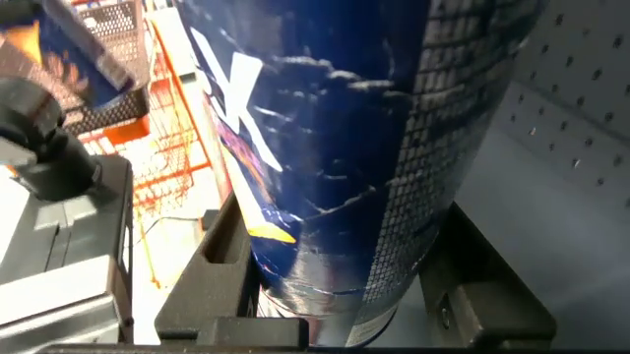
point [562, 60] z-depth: 28.8 cm
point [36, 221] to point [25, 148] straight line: 10.9 cm
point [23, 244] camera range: 41.2 cm
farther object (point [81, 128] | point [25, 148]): point [81, 128]
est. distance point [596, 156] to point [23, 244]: 65.0 cm
